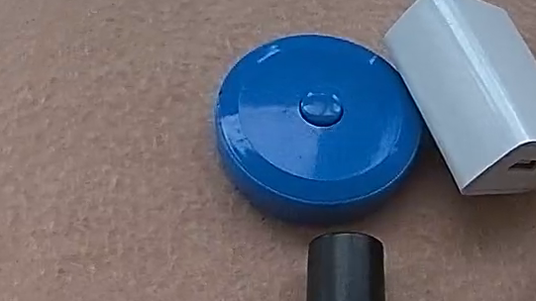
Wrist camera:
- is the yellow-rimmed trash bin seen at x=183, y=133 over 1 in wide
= No yellow-rimmed trash bin in this image
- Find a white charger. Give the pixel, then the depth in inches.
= x=482, y=101, 5.1 in
